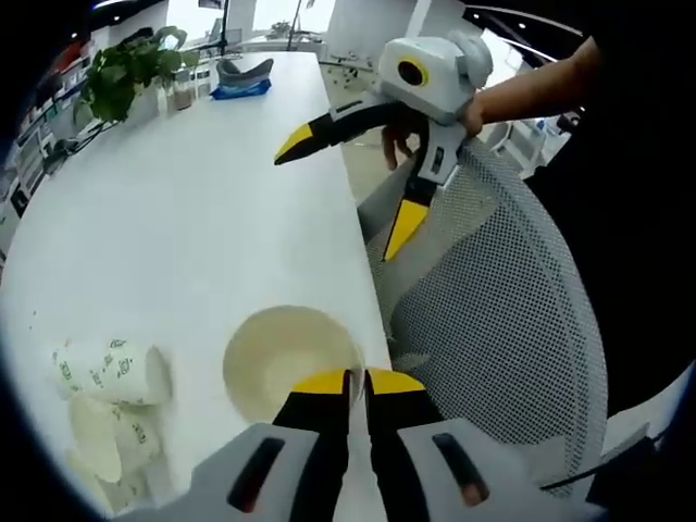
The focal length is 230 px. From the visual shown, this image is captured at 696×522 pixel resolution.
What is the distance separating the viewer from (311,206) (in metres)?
0.296

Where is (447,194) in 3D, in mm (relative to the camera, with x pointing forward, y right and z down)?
(231, 103, -73)

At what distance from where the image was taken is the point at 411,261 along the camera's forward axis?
26.0 centimetres

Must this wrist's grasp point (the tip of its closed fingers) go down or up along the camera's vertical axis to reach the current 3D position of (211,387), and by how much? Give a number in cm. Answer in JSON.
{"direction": "down", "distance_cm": 6.5}

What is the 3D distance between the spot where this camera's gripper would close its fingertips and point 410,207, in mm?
112

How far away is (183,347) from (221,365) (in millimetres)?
45

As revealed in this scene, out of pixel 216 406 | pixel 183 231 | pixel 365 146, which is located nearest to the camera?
pixel 216 406

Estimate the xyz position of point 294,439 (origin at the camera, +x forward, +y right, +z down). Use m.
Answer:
(0.053, -0.018, 0.054)

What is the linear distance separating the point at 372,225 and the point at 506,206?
171 millimetres

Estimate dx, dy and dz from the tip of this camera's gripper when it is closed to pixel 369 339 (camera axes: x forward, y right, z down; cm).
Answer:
(9.5, 1.8, 2.8)

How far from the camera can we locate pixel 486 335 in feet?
0.607

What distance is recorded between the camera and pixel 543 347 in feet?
0.459

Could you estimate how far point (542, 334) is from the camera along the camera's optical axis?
0.467ft

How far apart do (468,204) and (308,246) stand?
18.2cm

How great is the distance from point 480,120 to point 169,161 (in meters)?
0.479

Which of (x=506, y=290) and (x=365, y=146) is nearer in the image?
(x=506, y=290)

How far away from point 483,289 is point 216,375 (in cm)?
26.3

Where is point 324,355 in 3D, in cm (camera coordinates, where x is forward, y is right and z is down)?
(12.5, -1.7, 5.5)

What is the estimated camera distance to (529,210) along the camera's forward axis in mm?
161

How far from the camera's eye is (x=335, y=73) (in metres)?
3.251

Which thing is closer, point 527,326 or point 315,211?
point 527,326

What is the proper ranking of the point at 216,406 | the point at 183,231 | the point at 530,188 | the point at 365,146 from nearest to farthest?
the point at 216,406 → the point at 530,188 → the point at 183,231 → the point at 365,146

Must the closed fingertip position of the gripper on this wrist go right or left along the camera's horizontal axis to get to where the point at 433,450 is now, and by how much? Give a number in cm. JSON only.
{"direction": "right", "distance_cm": 2.5}

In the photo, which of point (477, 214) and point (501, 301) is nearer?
point (501, 301)

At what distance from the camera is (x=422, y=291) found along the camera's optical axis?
24.5cm

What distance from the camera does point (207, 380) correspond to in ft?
0.520

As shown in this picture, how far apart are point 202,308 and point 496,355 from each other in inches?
11.45
